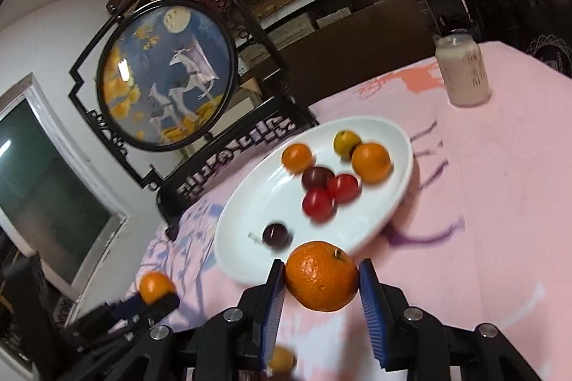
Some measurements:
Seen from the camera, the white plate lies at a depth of 36.2 centimeters.
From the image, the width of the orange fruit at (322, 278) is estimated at 3.5 centimeters.
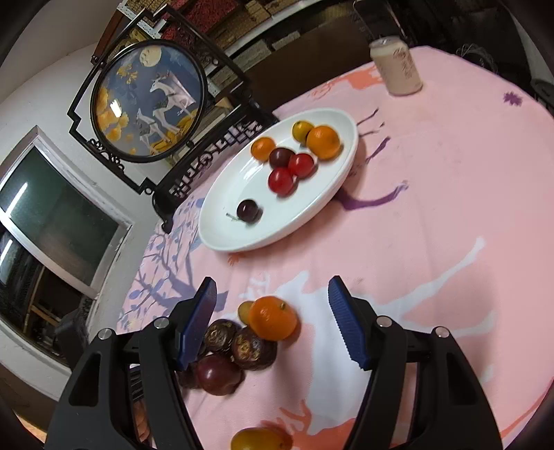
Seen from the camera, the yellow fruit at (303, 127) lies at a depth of 27.4 centimeters.
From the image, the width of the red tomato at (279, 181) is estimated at 3.1 centimeters.
